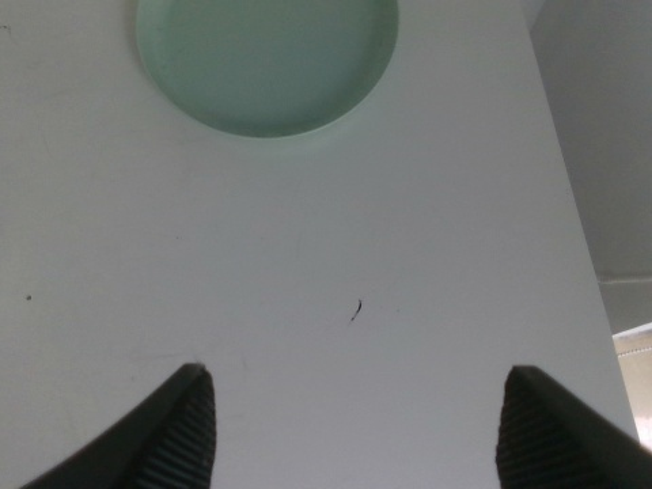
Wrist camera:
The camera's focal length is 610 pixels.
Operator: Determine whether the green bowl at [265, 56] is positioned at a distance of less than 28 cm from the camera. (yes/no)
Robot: No.
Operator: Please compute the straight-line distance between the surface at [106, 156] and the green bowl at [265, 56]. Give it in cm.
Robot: 13.7 cm
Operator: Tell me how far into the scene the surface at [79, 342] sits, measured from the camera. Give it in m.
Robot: I'd estimate 0.394 m.
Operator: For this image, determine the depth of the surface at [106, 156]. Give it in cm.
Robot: The camera is 43.4 cm from the surface at [106, 156].
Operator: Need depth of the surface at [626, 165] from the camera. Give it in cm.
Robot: Its depth is about 60.3 cm.
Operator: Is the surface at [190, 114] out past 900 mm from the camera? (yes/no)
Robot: No.
